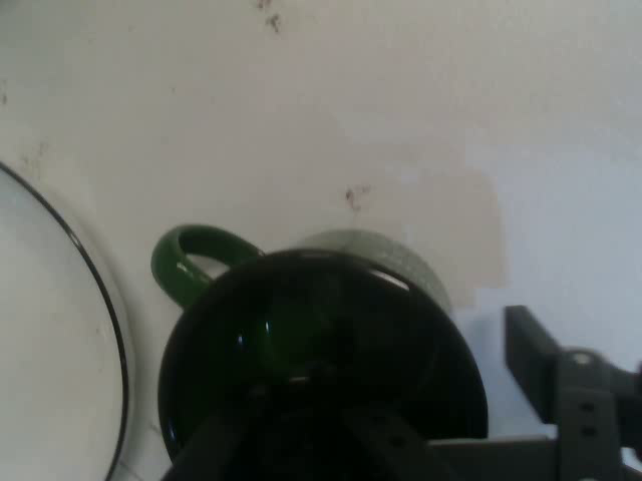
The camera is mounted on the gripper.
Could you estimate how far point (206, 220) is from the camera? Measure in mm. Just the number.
244
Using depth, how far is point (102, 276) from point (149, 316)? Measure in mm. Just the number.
25
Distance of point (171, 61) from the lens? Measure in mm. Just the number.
236
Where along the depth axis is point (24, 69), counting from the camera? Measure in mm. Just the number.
247
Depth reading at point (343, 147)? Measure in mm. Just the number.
233
